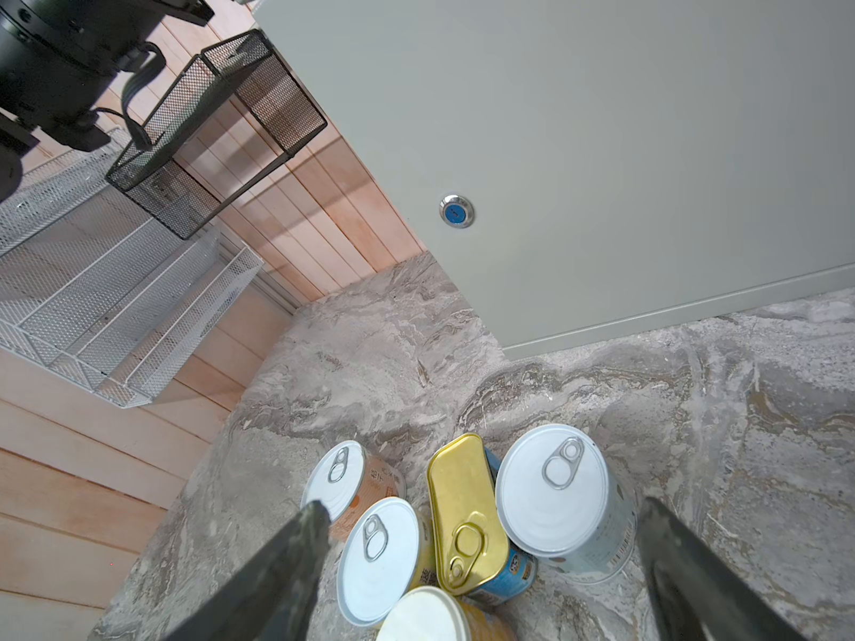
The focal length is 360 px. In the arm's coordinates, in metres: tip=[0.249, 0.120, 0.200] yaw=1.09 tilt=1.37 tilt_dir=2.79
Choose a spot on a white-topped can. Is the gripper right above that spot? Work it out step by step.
White-topped can: pixel (566, 510)
Where the gripper would land: below the picture
Error right in the picture ≈ -0.017 m
Error up in the picture ≈ 0.048 m
Picture right, in the arm's axes = (cos(yaw), sin(yaw)) = (cos(1.09), sin(1.09)) = (0.462, 0.887)
Picture up, in the arm's axes = (-sin(yaw), cos(yaw)) = (-0.887, 0.462)
Move = error right × picture right + error up × picture up = -0.017 × (0.462, 0.887) + 0.048 × (-0.887, 0.462) = (-0.050, 0.007) m
New position = tip + move = (0.249, 0.120) + (-0.050, 0.007) = (0.199, 0.127) m
Length of the move = √((-0.050)² + 0.007²) = 0.050 m
Lined up (within 0.02 m)? 0.050 ≥ 0.02, so no
